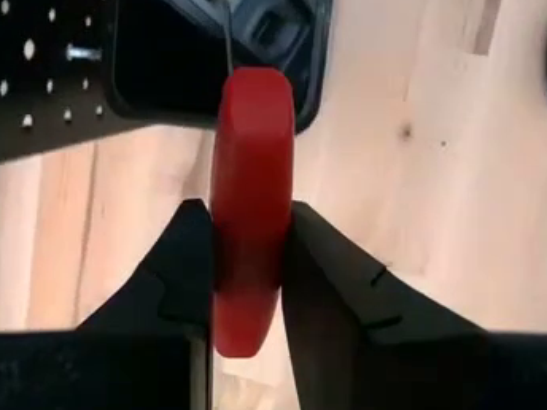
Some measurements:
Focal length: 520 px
Prompt: Say the depth of the red screwdriver seen at (253, 205). I need it in centimetres. Number only.
Response: 8.6

Prompt: Looking at the picture, what's the actual width of the red screwdriver seen at (253, 205) (centimetres)? Number only.
Response: 1.3

